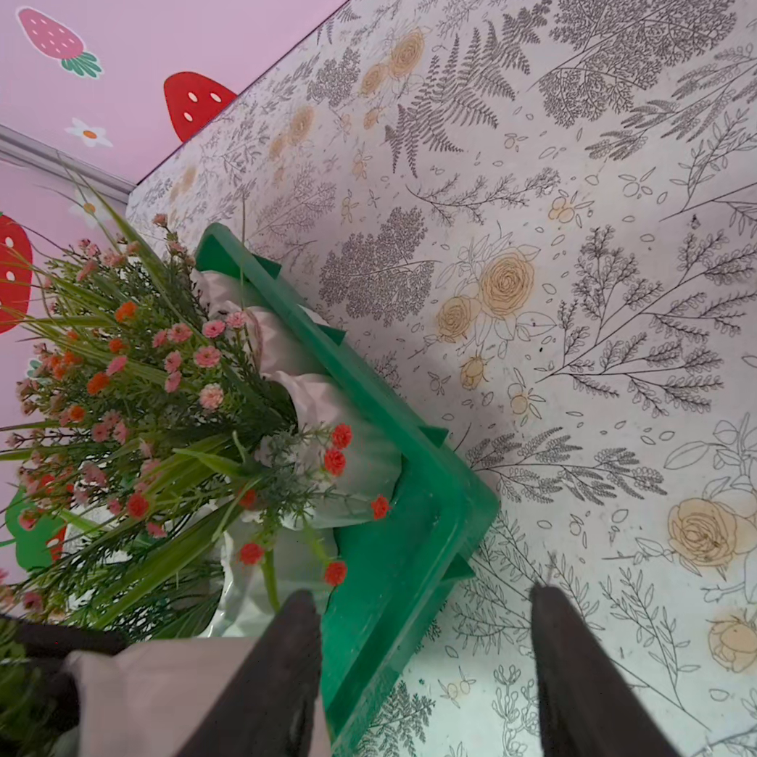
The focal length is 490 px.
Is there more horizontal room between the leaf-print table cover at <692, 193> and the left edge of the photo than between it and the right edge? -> Yes.
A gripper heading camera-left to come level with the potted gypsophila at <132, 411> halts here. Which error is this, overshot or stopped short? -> Stopped short.
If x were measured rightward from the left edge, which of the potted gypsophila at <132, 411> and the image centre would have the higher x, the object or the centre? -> The centre.
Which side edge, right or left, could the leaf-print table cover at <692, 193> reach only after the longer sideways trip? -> Left.
